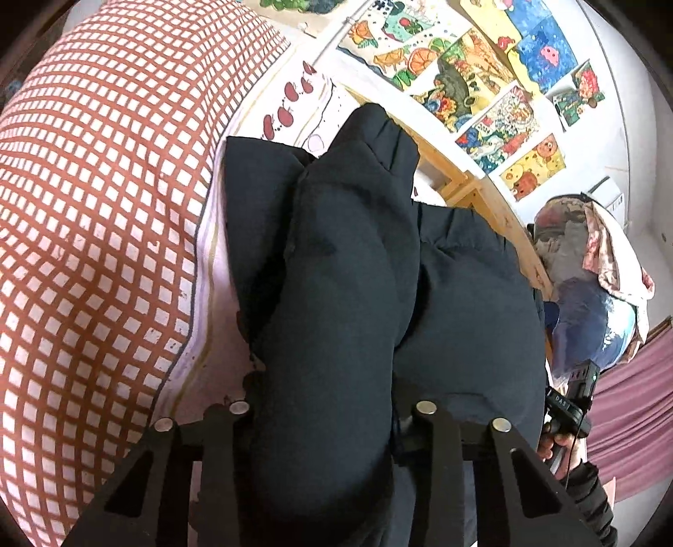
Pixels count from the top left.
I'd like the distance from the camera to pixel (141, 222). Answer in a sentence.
From the lens, pixel (141, 222) is about 0.081 meters away.
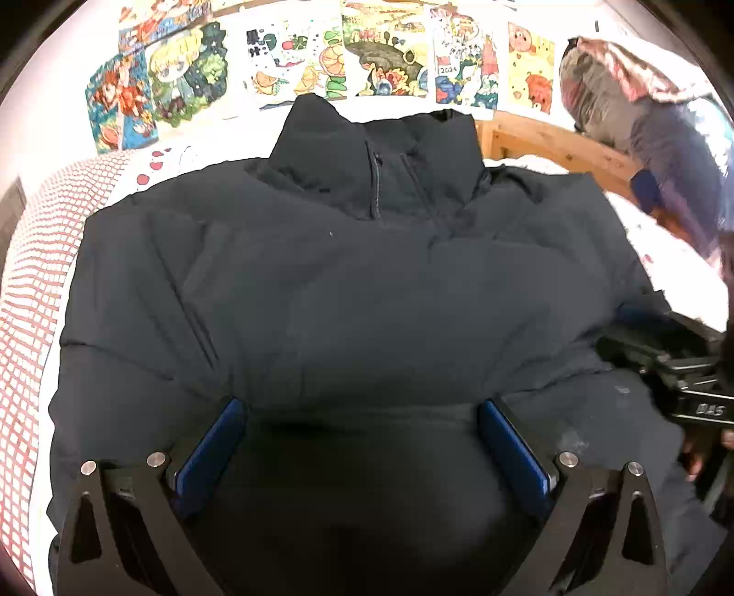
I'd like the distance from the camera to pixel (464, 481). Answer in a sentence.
From the lens, pixel (464, 481) is about 0.086 meters away.
